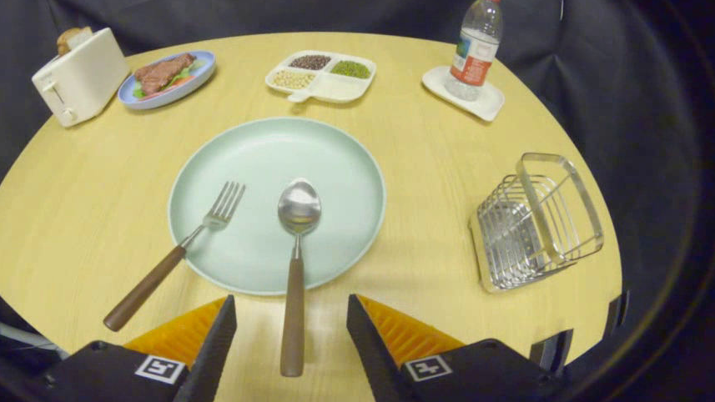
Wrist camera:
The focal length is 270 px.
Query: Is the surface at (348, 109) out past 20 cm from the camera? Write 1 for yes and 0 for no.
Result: 1
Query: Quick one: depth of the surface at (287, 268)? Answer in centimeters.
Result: I'd say 21 cm.
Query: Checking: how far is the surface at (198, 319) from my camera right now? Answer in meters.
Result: Somewhere near 0.10 m.
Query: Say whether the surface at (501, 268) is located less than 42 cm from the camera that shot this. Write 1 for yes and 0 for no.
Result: 1
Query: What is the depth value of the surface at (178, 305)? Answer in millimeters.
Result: 177 mm.
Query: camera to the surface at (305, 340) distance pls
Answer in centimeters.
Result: Somewhere near 18 cm.
